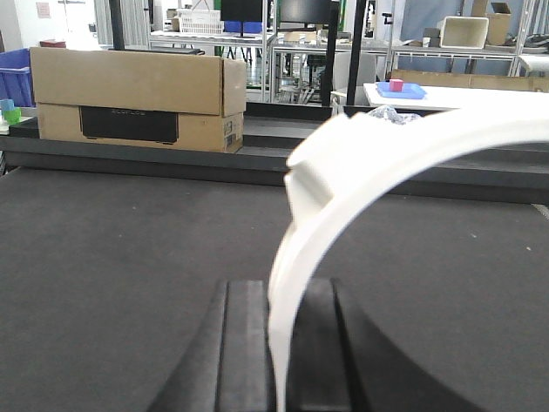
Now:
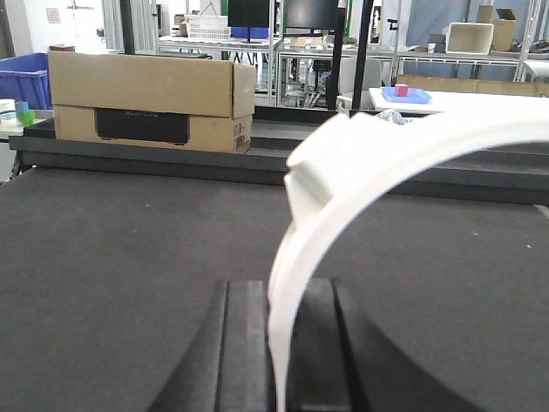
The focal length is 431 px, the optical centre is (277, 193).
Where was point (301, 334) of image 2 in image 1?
on the gripper
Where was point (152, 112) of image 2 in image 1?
[140, 111]
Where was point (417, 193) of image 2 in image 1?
[413, 193]
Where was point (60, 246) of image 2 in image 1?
[41, 253]
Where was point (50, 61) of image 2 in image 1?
[33, 58]
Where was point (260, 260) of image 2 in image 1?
[251, 266]
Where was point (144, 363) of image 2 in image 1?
[126, 380]
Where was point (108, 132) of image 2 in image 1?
[94, 131]
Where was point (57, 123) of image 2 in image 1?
[40, 122]
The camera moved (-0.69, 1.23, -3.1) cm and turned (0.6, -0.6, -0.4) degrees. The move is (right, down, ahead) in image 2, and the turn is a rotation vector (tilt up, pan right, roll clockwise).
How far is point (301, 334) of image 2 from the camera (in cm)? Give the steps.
Same point in image 1: it moves with the camera, so can't triangulate
Depth ≈ 8.9 cm
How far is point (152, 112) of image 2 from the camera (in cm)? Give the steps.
Same point in image 1: (140, 111)
Lens distortion: small
Corrected for the turn = (140, 111) rotated by (-0.6, 0.6, 0.4) degrees = (146, 115)
Shift in x = 146 − 152 = -6 px, too small to triangulate
Depth ≈ 105.1 cm
